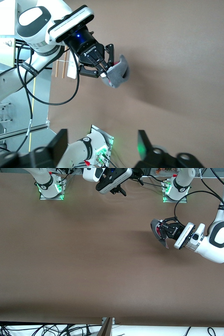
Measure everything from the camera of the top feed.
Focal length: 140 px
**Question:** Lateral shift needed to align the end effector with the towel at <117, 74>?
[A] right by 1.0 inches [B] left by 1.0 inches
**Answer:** A

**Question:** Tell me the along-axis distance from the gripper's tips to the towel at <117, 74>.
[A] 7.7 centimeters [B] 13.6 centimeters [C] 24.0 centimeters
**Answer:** C

